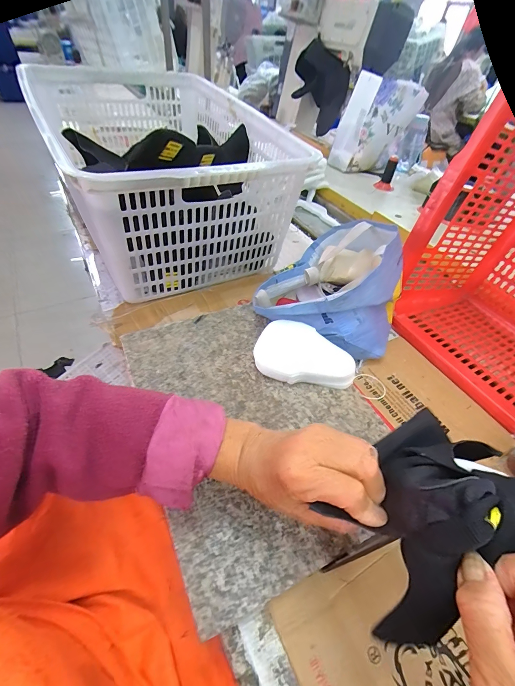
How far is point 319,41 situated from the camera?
1.205 metres

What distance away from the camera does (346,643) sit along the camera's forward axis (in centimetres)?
29.2

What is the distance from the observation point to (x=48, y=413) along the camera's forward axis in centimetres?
24.2

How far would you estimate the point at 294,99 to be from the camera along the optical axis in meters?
1.298

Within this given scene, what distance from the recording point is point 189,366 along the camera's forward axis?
0.460 metres

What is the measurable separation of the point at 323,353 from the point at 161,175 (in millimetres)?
328

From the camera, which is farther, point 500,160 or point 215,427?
point 500,160

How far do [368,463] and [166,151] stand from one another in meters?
0.451

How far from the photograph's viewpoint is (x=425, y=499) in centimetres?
17.7

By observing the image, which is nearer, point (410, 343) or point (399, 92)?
point (410, 343)

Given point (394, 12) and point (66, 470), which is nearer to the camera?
point (66, 470)

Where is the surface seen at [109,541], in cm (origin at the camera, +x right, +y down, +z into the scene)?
(-18.9, 25.2, 39.2)

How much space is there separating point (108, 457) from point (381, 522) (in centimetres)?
20.8

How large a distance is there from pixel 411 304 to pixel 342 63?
114.5 centimetres

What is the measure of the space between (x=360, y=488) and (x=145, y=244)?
1.458ft

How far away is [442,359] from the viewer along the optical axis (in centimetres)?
53.8

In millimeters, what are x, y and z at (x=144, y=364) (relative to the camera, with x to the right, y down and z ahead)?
(-167, 32, 456)

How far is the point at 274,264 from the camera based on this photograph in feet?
2.218

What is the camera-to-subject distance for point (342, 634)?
0.296 m

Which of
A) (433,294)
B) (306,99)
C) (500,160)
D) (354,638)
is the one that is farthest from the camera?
(306,99)

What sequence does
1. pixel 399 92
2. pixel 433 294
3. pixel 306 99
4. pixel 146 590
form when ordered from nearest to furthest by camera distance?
1. pixel 146 590
2. pixel 433 294
3. pixel 399 92
4. pixel 306 99

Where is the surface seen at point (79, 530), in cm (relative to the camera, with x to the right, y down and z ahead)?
(-21.9, 23.2, 38.0)

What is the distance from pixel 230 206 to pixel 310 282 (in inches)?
7.26
